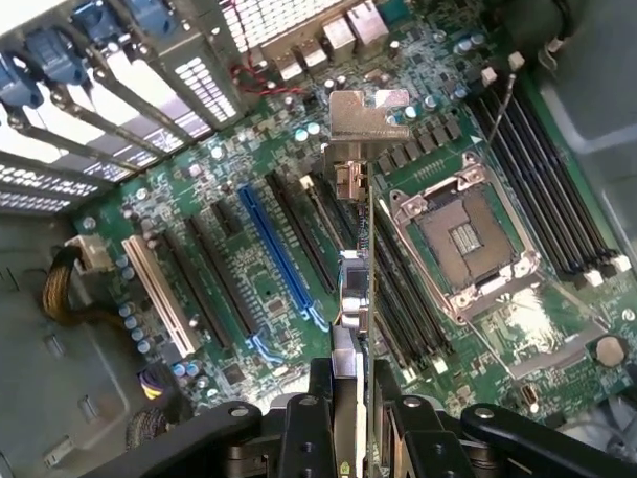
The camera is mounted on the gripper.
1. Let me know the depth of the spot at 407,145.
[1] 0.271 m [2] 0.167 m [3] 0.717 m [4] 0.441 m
1
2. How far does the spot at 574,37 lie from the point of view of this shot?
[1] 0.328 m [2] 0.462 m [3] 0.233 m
3
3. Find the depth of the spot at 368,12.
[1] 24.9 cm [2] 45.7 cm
1
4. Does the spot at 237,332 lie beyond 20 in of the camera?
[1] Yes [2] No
2
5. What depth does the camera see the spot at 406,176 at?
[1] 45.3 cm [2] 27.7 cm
2
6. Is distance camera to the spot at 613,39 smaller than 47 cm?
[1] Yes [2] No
1
